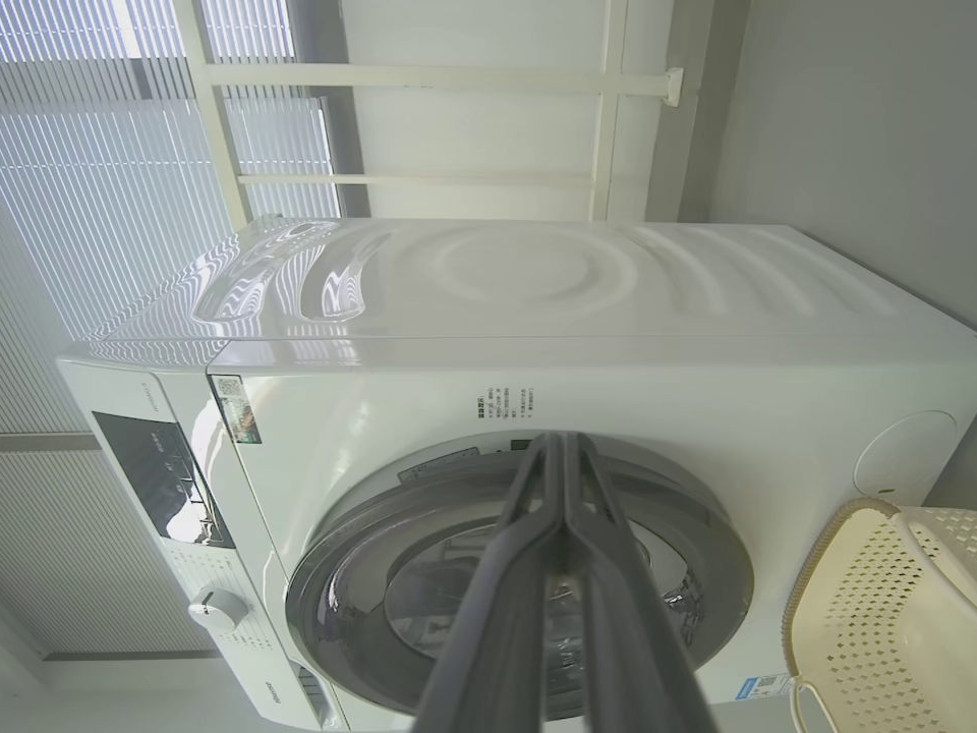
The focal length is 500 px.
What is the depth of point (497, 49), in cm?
105.7
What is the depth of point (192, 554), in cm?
48.9
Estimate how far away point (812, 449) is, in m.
0.473
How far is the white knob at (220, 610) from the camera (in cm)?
53.0
